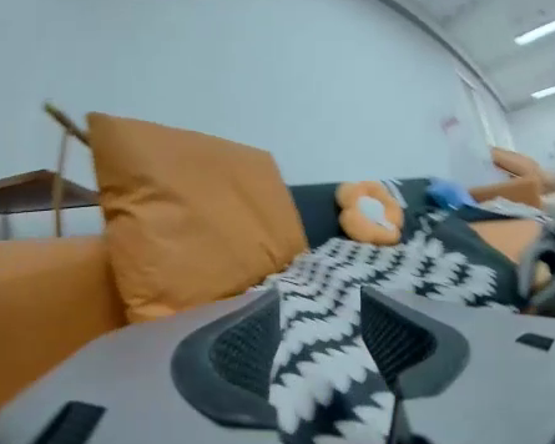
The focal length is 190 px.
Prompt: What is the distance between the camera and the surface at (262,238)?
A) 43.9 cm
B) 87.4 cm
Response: A)

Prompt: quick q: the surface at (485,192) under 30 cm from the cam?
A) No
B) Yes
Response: A)

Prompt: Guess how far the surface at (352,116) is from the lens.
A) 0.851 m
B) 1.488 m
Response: A)

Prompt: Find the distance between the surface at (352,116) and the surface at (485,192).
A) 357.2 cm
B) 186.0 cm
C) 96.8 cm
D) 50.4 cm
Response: C)

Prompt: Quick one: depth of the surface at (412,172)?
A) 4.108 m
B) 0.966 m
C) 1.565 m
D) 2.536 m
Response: B)

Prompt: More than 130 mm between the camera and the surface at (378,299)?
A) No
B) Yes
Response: A)

